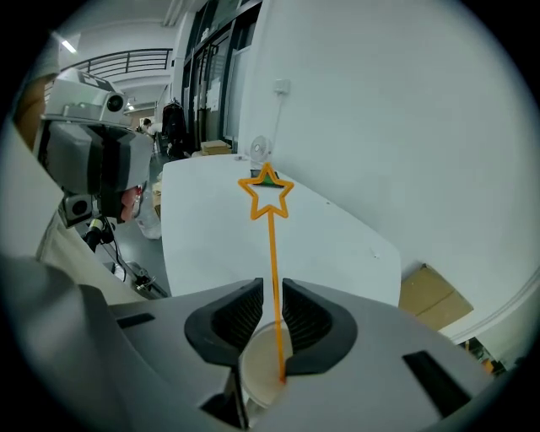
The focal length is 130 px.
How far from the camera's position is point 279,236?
32.1cm

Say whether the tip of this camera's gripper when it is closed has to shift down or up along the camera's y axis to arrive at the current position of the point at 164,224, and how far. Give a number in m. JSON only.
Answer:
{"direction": "up", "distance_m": 0.033}

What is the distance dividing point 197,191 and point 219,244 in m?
0.28

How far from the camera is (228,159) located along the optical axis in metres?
0.80

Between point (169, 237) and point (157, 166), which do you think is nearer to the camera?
point (169, 237)

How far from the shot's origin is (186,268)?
210 mm

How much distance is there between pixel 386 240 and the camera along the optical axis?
384 mm

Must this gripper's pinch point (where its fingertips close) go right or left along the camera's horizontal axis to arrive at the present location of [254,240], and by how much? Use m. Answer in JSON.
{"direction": "left", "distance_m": 0.036}

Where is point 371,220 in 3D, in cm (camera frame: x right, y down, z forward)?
(48.0, 1.6, 52.5)

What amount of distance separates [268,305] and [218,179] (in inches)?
20.48

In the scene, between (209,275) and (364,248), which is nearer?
(209,275)

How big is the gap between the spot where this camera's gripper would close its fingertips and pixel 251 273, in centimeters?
14.0

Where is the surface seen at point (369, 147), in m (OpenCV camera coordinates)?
(0.413, -0.297, 0.421)

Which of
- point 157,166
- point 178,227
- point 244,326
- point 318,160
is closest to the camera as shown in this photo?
point 244,326

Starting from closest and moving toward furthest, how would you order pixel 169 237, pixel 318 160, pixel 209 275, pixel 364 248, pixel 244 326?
pixel 244 326 < pixel 209 275 < pixel 169 237 < pixel 364 248 < pixel 318 160

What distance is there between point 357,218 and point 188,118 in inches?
142.87

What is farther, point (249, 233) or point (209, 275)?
point (249, 233)

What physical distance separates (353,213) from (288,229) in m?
0.43

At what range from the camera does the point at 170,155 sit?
2481 millimetres

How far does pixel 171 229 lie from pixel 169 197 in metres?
0.18

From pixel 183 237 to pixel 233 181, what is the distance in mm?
332

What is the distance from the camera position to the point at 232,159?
2.575 feet

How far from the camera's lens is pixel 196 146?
228.2cm

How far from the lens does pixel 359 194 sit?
0.53m

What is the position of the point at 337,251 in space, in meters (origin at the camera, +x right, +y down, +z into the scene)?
(0.172, 0.089, 0.311)

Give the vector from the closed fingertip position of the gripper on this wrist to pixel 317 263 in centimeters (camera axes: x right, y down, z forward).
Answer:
(11.0, 5.3, 16.5)

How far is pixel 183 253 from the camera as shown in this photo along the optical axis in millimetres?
233
